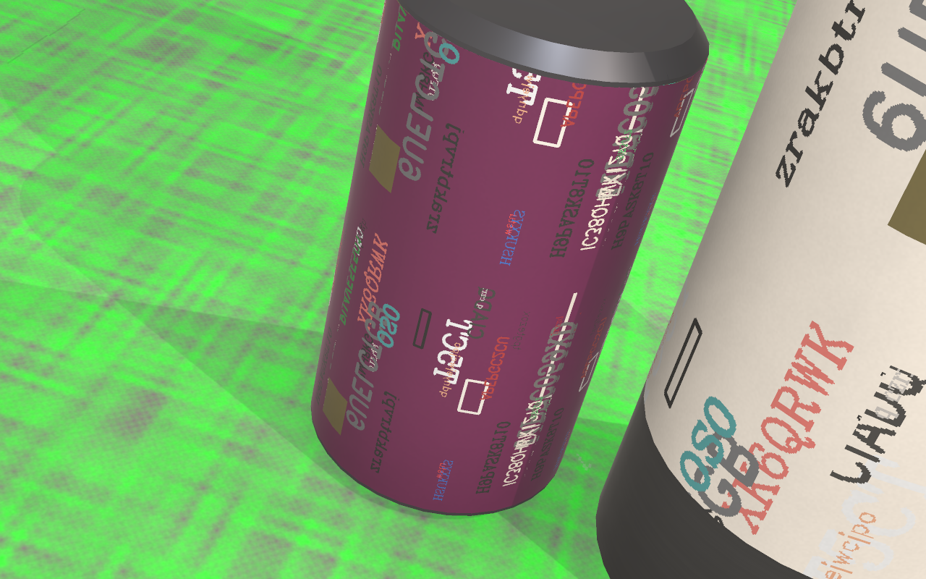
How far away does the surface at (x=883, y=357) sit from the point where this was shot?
~20.2 centimeters.
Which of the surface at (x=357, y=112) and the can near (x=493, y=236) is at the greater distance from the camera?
The surface at (x=357, y=112).
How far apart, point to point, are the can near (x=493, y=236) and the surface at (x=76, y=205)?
~17.2 centimeters.
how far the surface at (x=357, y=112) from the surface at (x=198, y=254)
~11.4 centimeters.
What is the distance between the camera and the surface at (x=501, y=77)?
~20.9 centimeters.
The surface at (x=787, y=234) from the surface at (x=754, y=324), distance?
~2.0 centimeters.
